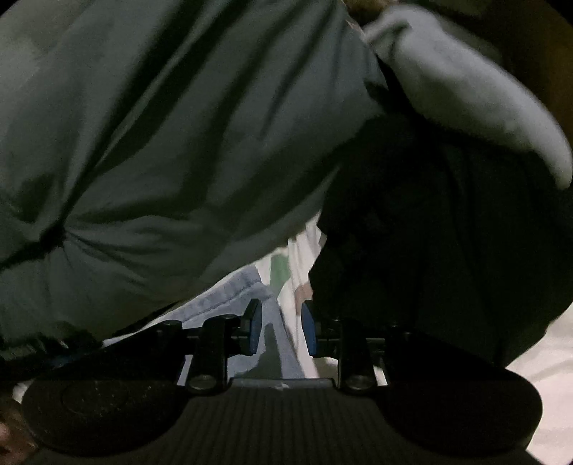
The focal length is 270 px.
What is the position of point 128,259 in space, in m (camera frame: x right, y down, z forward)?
(-0.169, 0.018, 0.249)

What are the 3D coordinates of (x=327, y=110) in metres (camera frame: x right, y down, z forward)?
(0.035, -0.117, 0.212)

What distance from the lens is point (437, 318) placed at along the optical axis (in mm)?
157

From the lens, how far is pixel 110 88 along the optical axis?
17.7 cm

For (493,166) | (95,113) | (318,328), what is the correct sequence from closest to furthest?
(318,328) → (493,166) → (95,113)

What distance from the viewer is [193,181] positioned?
9.14 inches

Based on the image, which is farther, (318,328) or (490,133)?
(490,133)

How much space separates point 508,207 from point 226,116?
240 millimetres

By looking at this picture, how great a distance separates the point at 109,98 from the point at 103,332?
0.281m

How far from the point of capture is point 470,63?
136 millimetres

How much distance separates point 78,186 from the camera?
0.207 meters

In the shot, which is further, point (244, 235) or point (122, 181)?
point (244, 235)

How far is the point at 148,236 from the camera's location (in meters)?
0.244

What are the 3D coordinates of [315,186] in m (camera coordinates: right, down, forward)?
(0.027, -0.054, 0.251)

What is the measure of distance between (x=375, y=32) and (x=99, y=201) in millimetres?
315

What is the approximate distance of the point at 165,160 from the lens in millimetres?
212

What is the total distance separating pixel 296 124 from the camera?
8.38 inches

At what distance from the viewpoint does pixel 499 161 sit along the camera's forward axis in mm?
148

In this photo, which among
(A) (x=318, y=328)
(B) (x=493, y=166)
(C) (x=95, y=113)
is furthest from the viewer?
(C) (x=95, y=113)

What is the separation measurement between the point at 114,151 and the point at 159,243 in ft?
0.343

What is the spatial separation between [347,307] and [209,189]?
16.6cm

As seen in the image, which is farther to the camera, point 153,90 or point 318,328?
point 153,90

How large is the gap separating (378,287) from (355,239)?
4.5 centimetres
